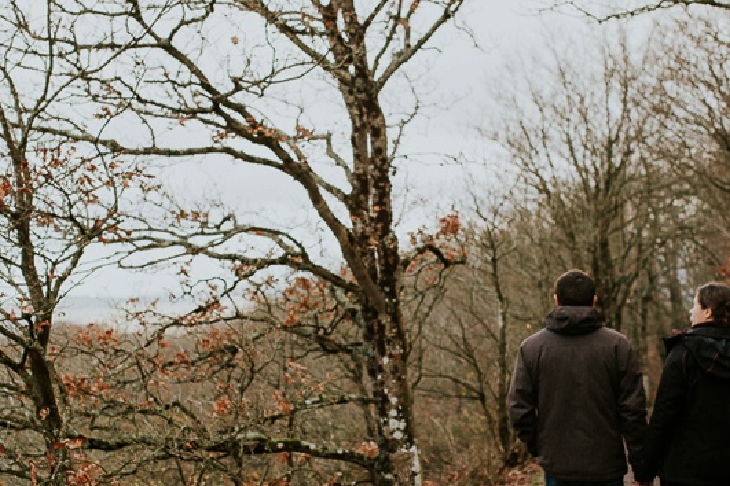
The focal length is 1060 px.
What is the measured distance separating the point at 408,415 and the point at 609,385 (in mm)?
5935

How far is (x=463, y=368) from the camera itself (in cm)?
2494

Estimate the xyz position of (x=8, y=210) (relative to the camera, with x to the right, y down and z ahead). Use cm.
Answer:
(-309, -27, 924)

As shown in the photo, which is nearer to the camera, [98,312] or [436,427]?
[98,312]

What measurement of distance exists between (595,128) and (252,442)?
16416 mm

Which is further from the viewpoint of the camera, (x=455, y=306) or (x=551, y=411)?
(x=455, y=306)

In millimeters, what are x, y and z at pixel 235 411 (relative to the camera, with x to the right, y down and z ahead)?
(-1410, 1843, 11430)

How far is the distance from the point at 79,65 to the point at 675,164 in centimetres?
1529

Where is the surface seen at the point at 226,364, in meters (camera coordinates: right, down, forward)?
(-1.57, 1.38, 11.87)

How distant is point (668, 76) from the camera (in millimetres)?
20767

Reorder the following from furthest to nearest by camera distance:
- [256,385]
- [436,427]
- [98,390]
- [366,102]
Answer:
1. [436,427]
2. [256,385]
3. [366,102]
4. [98,390]

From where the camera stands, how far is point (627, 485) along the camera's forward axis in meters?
15.5

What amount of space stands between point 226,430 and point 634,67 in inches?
634

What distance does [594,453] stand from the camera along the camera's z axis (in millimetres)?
6560

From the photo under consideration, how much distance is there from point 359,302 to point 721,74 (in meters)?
9.80

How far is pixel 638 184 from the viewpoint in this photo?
87.8 feet

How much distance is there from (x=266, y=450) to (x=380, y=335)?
2.13 meters

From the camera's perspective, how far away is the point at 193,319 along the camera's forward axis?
11.6 meters

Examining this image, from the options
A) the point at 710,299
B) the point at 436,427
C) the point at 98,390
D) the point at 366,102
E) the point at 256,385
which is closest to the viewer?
the point at 710,299

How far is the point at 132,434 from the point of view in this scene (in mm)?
10341

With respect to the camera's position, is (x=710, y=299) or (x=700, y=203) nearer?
(x=710, y=299)

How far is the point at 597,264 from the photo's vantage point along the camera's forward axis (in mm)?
25270

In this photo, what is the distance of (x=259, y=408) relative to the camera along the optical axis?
43.4ft
